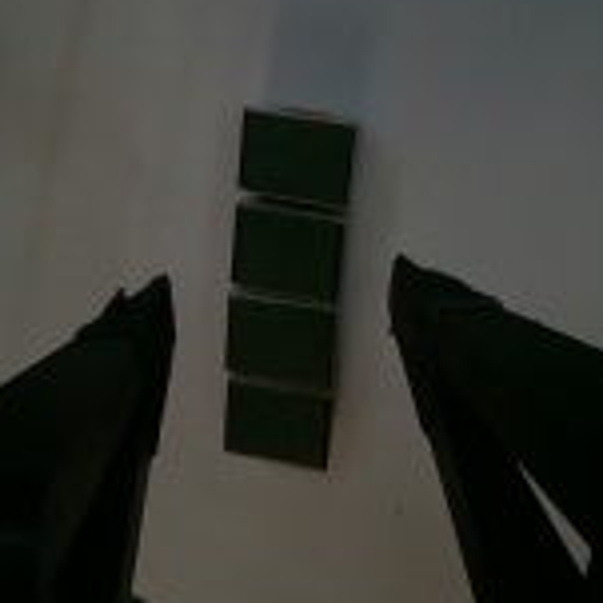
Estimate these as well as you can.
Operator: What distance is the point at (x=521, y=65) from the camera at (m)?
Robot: 0.220 m
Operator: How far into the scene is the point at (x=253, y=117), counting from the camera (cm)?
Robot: 19.8 cm
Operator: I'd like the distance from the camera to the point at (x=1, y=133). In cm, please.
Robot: 24.7 cm
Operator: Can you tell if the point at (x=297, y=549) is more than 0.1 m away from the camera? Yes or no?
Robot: yes
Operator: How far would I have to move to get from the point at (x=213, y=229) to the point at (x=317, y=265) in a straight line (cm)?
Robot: 5.5 cm
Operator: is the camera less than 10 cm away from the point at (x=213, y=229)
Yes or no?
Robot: no
